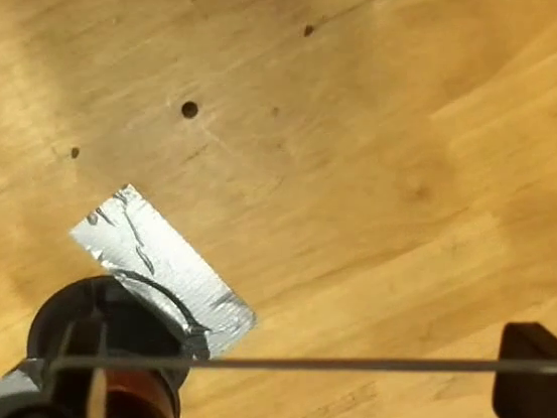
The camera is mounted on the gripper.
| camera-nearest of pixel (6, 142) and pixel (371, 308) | pixel (6, 142) |
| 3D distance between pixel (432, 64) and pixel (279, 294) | 163 mm |
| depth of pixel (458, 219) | 478 mm |
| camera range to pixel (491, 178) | 473 mm |
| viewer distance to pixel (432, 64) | 440 mm |
